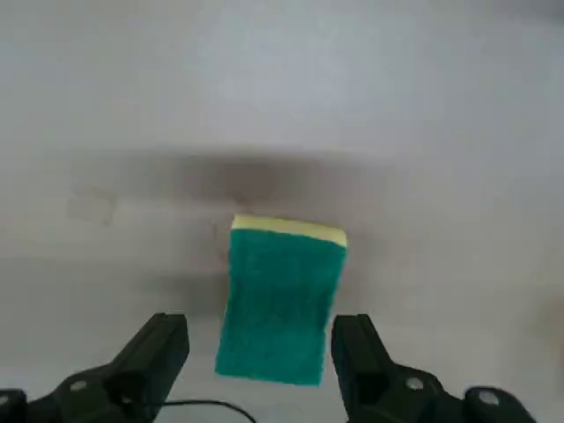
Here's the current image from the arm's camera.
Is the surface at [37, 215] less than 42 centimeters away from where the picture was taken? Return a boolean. True
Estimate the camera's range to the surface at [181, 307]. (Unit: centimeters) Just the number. 23.1
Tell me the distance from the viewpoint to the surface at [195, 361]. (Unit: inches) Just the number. 9.5
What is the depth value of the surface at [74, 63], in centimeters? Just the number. 18.9
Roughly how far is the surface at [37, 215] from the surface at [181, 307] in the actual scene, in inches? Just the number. 4.2
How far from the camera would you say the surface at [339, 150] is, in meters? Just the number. 0.206
